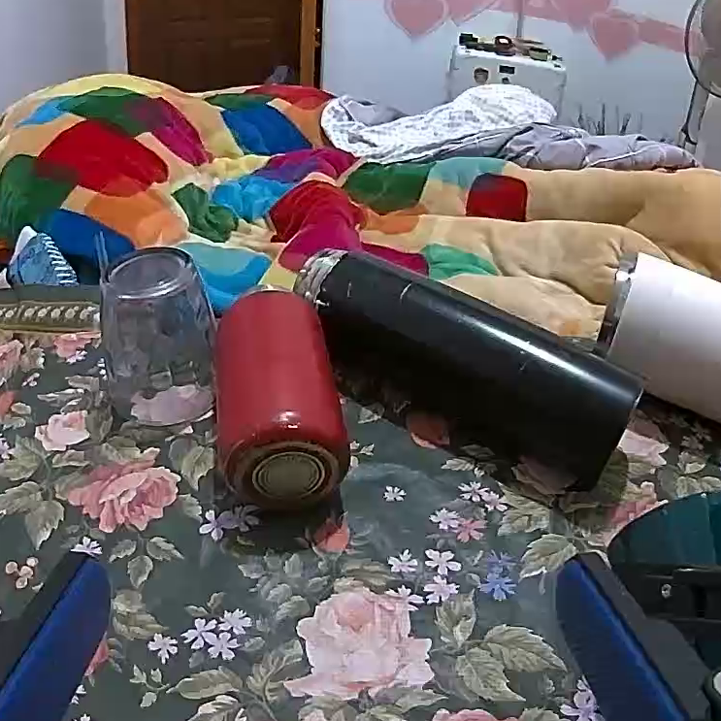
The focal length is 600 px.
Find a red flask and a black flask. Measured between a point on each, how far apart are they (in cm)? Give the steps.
Red flask: pixel (279, 409), depth ~ 26.3 cm
Black flask: pixel (469, 365), depth ~ 30.1 cm
Gap across the image ~ 9.6 cm
Depth gap = 30.1 - 26.3 = 3.8 cm
Total distance = sqrt(gap across the image**2 + depth gap**2) = sqrt(9.6**2 + 3.8**2) = 10.3 cm
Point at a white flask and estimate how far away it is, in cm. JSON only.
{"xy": [702, 341], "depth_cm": 30.0}
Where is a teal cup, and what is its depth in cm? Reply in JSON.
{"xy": [697, 540], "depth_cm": 19.6}
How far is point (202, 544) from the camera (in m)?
0.274
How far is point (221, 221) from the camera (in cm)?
77.0
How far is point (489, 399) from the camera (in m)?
0.301
